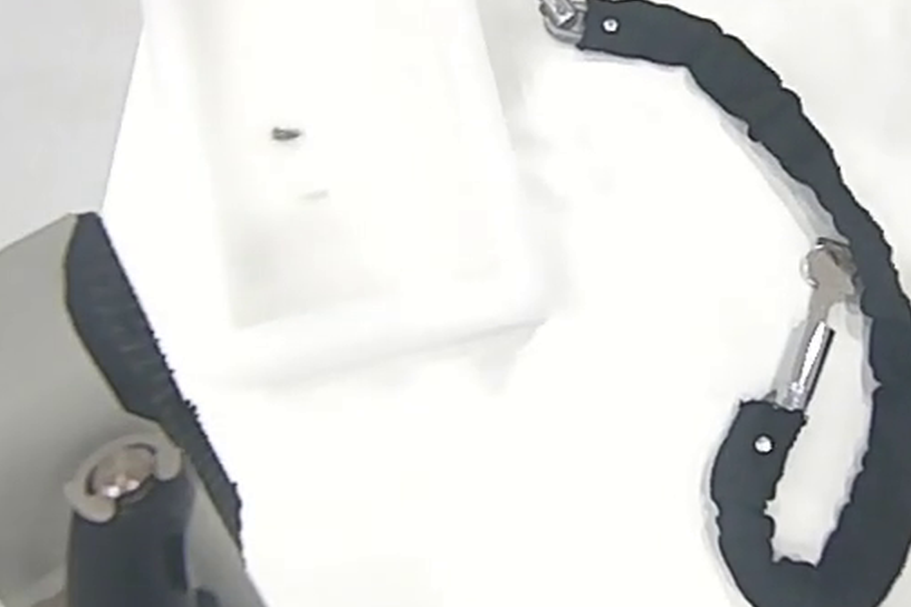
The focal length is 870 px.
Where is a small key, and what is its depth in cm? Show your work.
Position in the image: (828, 269)
Opposite edges: (803, 410), (836, 239)
Size in the image = √((836 - 803)² + (410 - 239)²) = 174 px
Real size ≈ 9.2 cm
Depth = focal length · real size / size in the image = 870 · 9.2 / 174 = 46.0 cm
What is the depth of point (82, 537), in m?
0.081
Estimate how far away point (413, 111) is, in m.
0.451
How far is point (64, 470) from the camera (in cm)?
8.5
